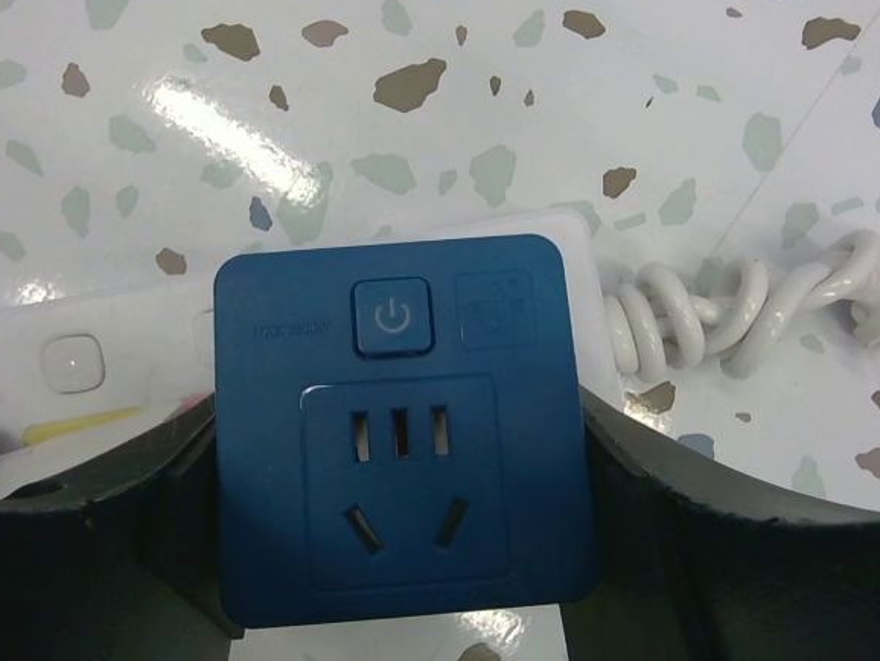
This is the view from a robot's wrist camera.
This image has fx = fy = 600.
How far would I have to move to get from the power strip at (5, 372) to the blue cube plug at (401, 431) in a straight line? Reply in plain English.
Around 4.7 in, point to point.
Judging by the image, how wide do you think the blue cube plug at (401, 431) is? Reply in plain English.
I'd estimate 2.3 in.
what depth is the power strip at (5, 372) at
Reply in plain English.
Somewhere near 6.1 in.
